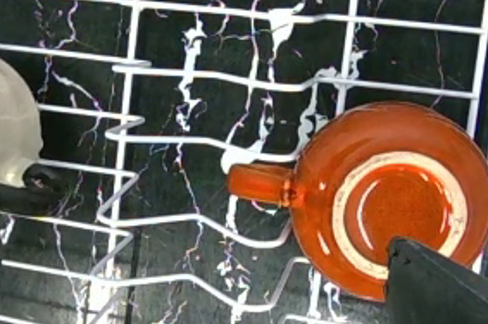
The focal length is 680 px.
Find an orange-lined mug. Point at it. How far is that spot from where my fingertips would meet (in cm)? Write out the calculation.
Where the fingertips would meet: pixel (188, 255), depth ≈ 14.9 cm
Orange-lined mug: pixel (390, 169), depth ≈ 25.4 cm
Ahead = object depth - fingertip depth = 25.4 - 14.9 = 10.5 cm
Right of the fingertips ≈ 7.5 cm
Down from the fingertips ≈ -1.9 cm
Straight-line distance = sqrt(ahead^2 + right^2 + down^2) = sqrt(10.5^2 + 7.5^2 + (-1.9)^2) = 13.0 cm
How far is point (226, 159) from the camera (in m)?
0.367
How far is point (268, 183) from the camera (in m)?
0.282
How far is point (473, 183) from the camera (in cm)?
25.6
